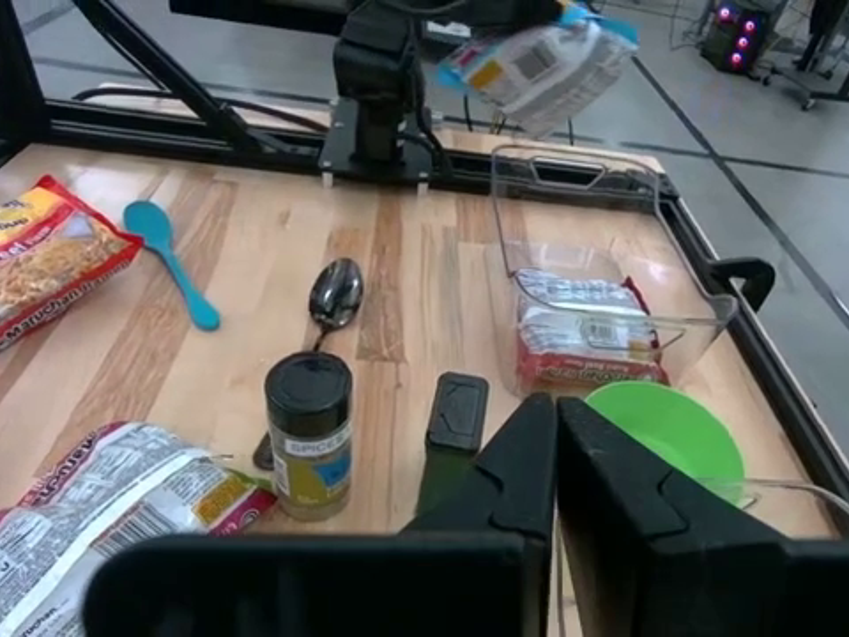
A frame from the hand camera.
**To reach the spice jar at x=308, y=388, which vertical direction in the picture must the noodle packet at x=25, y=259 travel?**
down

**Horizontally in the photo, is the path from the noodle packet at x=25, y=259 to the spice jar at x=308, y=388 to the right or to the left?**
right

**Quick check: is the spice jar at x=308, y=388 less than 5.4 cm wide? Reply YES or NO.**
YES

